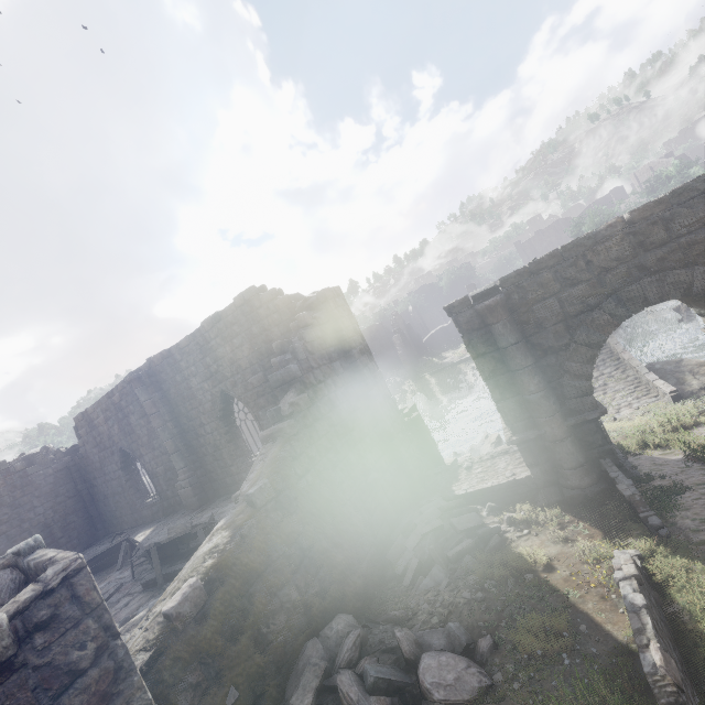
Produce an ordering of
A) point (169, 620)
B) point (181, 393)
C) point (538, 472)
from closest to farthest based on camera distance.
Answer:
point (169, 620) → point (538, 472) → point (181, 393)

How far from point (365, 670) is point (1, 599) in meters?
4.70

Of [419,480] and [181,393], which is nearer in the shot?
[419,480]

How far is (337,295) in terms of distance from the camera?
12.1 metres

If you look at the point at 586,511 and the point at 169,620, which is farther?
the point at 586,511

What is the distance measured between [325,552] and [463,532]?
3.40 metres

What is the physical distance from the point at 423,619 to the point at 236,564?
3685 millimetres

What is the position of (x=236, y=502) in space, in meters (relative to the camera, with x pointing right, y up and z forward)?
(-2.31, -2.99, 7.02)

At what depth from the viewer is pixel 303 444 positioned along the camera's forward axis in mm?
8312

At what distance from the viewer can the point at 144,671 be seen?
13.9 ft

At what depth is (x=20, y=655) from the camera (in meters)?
3.30

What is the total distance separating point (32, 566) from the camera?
4.05 m

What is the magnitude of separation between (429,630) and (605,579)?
3.06m

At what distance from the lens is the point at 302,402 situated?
8859 mm

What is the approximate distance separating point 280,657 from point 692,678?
215 inches

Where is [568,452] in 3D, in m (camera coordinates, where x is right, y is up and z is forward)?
(5.10, -2.35, 8.31)

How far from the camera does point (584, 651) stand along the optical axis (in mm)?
4836

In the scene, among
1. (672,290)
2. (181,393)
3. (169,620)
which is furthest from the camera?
(181,393)

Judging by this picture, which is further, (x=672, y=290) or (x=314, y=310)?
(x=314, y=310)

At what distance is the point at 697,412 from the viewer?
11070 mm

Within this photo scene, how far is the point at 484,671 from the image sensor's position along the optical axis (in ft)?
16.4

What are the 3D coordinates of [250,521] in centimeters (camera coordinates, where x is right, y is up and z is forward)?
(-184, -306, 638)

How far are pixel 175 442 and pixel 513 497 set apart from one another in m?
13.9
